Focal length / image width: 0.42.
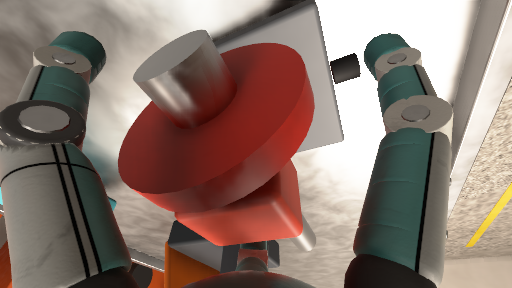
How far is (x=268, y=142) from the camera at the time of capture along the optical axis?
0.244 feet

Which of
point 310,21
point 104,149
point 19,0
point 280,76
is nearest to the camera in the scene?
point 280,76

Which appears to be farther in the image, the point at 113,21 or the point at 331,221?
the point at 331,221

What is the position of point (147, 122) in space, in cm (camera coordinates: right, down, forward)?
(-5.9, -1.2, 12.1)

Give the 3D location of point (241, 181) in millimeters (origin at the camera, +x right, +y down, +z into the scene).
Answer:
(-5, 13, 78)

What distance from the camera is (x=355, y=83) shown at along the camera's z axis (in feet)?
0.879

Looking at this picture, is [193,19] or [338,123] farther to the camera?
[338,123]

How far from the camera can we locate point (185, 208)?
8.6cm

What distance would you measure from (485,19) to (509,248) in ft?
14.605

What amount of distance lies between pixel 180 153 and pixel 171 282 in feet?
1.411

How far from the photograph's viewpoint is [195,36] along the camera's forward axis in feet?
0.306

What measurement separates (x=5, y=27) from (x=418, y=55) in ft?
1.200

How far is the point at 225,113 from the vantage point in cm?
9.5

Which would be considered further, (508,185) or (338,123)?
(508,185)

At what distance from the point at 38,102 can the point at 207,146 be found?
0.050 metres

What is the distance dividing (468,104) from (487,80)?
0.037 m

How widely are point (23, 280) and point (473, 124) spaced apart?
0.383m

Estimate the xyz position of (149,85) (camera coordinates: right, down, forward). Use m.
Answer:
(-0.040, -0.022, 0.083)

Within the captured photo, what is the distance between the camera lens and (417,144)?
0.201 ft

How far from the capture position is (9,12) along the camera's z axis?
22.1cm

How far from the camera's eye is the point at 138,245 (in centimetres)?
73.7

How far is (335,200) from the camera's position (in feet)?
1.565

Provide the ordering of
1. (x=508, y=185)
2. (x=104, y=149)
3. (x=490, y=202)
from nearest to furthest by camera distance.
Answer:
1. (x=104, y=149)
2. (x=508, y=185)
3. (x=490, y=202)
